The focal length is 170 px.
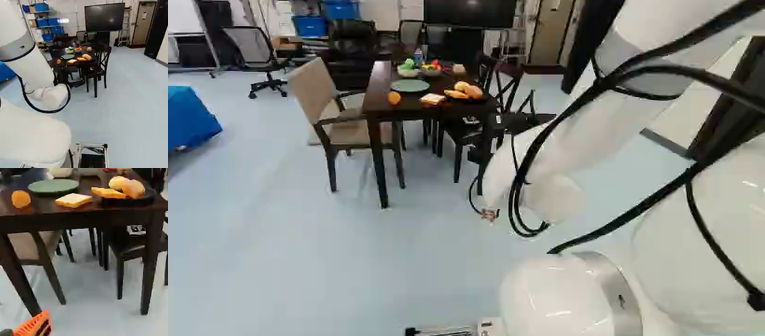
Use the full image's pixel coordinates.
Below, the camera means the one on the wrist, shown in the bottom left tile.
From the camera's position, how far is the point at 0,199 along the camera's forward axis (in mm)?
890

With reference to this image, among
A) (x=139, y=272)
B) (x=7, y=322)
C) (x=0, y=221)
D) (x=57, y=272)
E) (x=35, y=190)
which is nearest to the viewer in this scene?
(x=0, y=221)

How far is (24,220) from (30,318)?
2.444ft

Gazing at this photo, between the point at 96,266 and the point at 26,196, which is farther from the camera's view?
the point at 96,266

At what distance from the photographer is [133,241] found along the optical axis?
1.032 m

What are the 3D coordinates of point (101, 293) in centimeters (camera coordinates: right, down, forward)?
(12.9, 32.0, 128.6)

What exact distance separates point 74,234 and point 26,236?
39.73 inches

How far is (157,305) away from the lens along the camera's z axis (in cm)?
112.0

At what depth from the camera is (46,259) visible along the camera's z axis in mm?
1026

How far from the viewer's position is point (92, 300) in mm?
1239

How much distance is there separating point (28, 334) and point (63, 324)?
3.455 feet

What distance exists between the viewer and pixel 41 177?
1.236m

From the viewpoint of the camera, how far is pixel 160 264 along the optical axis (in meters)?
1.479

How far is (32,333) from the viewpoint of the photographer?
14.4 cm

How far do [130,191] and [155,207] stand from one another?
0.489ft

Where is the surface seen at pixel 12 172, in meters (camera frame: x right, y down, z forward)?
(-1.136, -1.271, 3.308)

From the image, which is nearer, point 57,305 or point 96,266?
point 57,305

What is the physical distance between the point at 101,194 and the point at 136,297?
0.789m

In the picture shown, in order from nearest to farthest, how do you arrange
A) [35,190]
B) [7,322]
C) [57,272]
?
[35,190]
[7,322]
[57,272]

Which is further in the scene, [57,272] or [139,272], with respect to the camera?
[57,272]

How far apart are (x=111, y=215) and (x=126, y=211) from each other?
63mm

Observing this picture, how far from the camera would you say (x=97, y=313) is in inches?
44.85

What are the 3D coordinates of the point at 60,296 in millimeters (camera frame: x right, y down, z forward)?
(-161, 307, 1188)
